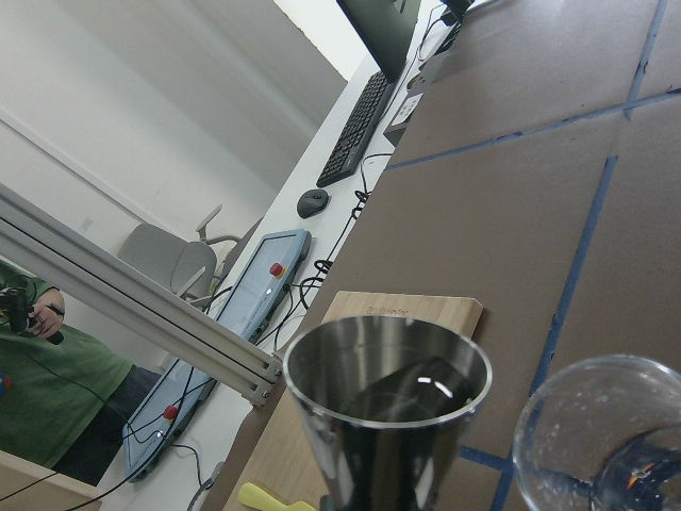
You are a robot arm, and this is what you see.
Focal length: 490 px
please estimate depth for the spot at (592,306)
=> 0.412 m.
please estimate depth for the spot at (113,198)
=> 2.408 m.
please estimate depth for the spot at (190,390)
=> 1.045 m.
